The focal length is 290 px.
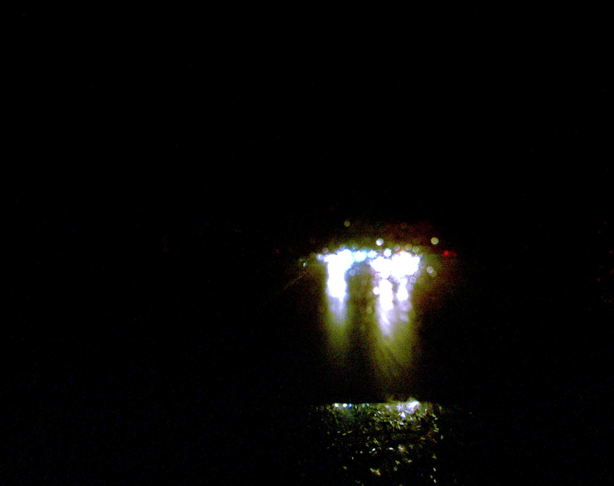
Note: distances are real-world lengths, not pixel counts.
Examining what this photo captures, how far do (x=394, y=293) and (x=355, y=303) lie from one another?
305cm

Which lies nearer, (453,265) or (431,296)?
(431,296)

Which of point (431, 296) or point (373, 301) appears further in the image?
point (431, 296)

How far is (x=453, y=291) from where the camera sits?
1204 cm

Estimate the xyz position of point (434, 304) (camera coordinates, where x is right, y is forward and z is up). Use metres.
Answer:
(4.05, 9.03, -1.94)

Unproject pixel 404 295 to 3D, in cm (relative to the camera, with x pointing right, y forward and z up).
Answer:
(373, 1090, -200)

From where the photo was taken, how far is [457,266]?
23.3m

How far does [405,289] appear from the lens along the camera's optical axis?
42.0 ft

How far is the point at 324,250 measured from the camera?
78837 mm

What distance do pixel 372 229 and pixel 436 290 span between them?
37.0ft

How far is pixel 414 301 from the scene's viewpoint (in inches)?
381

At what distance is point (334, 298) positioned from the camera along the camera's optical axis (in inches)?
406

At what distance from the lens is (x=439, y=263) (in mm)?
28019

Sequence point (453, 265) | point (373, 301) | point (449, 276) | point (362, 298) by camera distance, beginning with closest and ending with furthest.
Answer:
point (373, 301) → point (362, 298) → point (449, 276) → point (453, 265)

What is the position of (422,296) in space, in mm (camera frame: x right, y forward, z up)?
(4416, 10917, -2028)

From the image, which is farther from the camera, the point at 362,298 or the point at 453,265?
the point at 453,265

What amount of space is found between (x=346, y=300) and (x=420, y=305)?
2.38 m

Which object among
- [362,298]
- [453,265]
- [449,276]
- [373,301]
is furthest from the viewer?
[453,265]

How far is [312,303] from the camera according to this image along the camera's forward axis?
31.2 ft

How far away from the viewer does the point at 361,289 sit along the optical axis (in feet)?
41.4

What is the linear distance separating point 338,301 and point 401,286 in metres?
5.72

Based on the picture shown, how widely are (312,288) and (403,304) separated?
17.1ft

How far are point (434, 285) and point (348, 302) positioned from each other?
7.43 m
